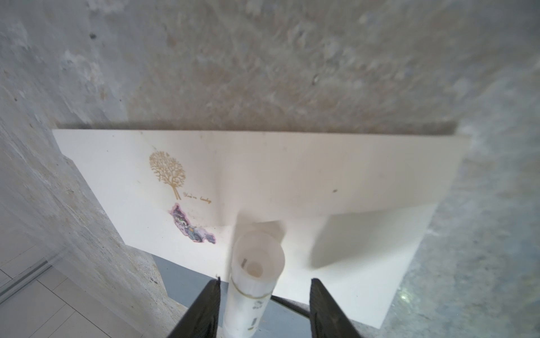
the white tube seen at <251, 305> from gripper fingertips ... 1 centimeter
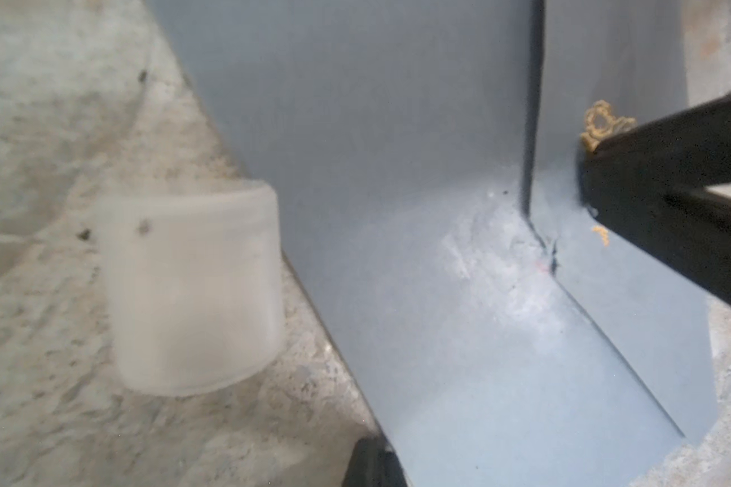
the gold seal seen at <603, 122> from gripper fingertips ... 10 centimeters
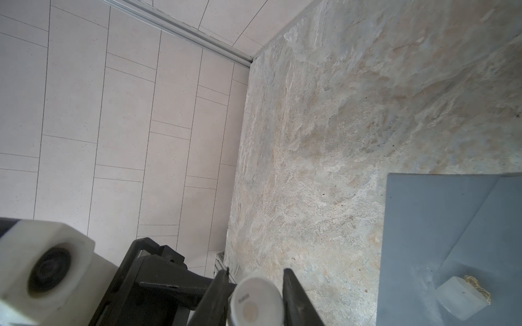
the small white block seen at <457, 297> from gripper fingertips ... 21 centimeters
